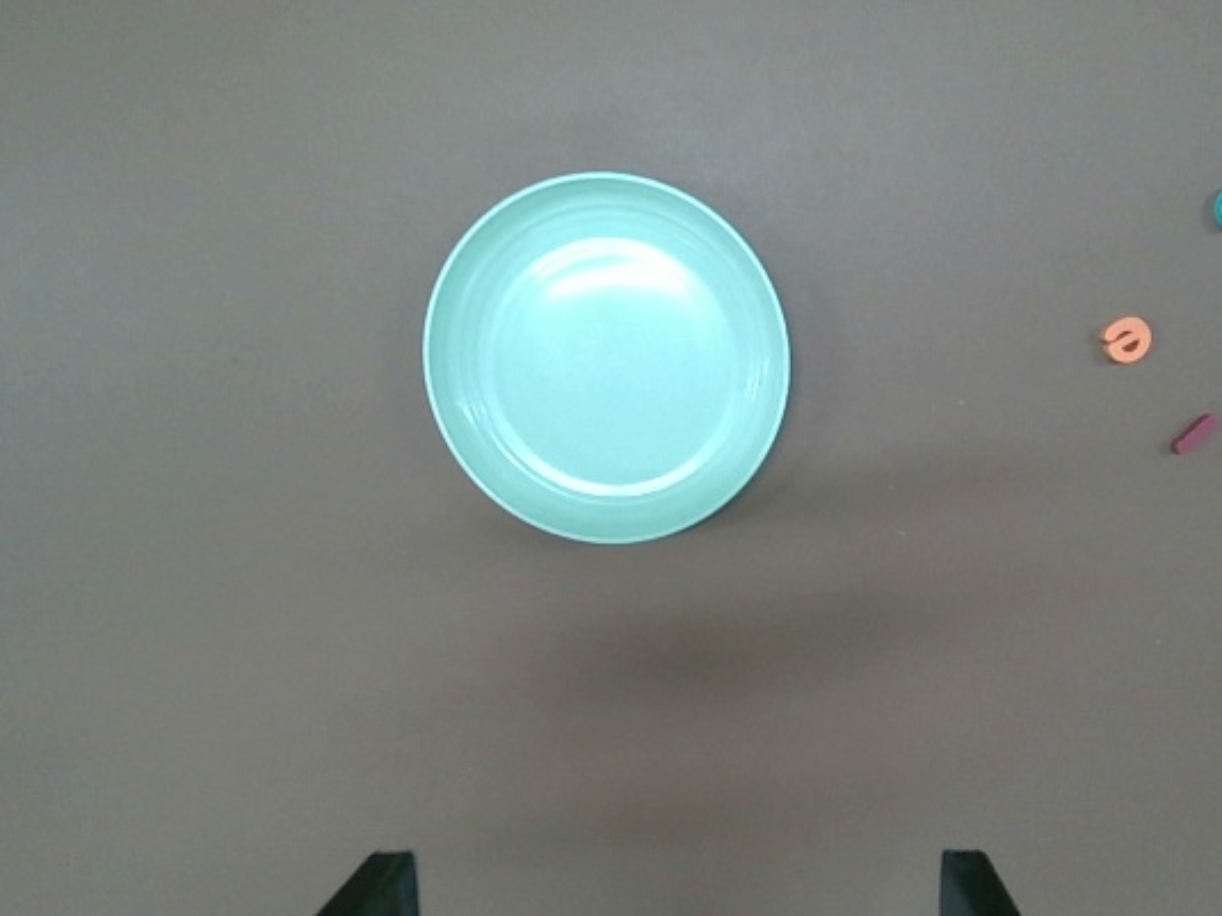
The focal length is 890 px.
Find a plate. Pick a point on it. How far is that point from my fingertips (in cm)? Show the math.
Where the fingertips would meet: pixel (682, 870), depth ≈ 16.4 cm
Plate: pixel (606, 352), depth ≈ 49.5 cm
Forward = object depth - fingertip depth = 49.5 - 16.4 = 33.1 cm
Right of the fingertips ≈ -6.3 cm
Down from the fingertips ≈ -16.4 cm
Total distance = sqrt(forward^2 + right^2 + down^2) = sqrt(33.1^2 + (-6.3)^2 + (-16.4)^2) = 37.5 cm
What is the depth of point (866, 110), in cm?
47.1
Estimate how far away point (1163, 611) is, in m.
0.54
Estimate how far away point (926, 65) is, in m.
0.47
